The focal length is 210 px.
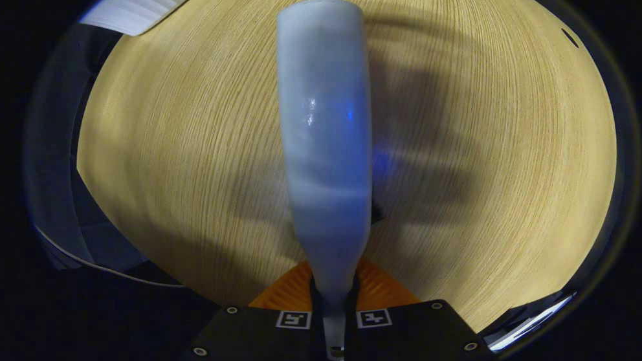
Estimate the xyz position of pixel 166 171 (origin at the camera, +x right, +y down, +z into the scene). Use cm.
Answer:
(-13.7, -0.5, 14.6)

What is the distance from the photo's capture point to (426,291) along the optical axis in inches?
5.63

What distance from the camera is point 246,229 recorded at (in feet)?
0.481

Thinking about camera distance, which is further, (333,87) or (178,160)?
(178,160)

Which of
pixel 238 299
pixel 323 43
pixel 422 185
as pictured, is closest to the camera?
pixel 323 43

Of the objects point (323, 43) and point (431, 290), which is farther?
point (431, 290)

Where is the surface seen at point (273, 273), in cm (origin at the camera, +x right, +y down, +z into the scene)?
(-4.0, 8.8, 15.4)

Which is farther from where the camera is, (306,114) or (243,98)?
(243,98)

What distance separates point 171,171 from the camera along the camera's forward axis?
0.145 metres

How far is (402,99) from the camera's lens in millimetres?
113

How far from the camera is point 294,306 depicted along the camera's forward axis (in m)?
0.081

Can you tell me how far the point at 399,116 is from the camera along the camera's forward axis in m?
0.116

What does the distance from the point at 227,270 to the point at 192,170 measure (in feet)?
0.349

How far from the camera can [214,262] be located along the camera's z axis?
0.161m

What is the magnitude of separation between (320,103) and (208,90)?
0.380 feet

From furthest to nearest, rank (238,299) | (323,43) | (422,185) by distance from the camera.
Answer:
(238,299)
(422,185)
(323,43)

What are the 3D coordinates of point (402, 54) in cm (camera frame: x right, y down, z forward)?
(5.4, -9.4, 10.5)

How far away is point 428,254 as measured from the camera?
13.5 centimetres

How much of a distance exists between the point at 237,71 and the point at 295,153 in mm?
102

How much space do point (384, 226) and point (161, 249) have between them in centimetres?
23.4

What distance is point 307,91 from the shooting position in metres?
0.064

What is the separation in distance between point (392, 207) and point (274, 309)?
0.098 m

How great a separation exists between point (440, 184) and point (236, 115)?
14.9 centimetres
